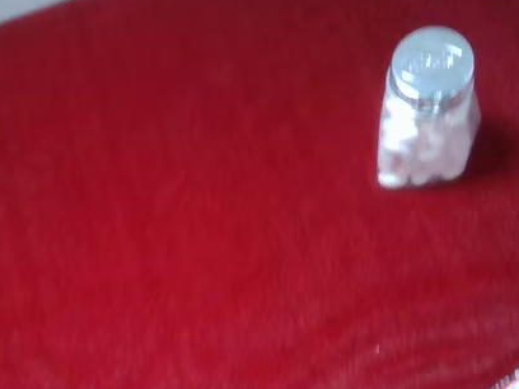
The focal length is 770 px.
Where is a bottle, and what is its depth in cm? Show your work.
Position in the image: (429, 116)
Edges: (383, 107), (478, 107)
Span in pixels = 478 - 383 = 95 px
Real span ≈ 4.0 cm
Distance = focal length · real span / span in pixels = 770 · 4.0 / 95 = 32.4 cm
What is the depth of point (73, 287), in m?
0.394
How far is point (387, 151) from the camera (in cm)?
34.5
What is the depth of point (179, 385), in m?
0.367
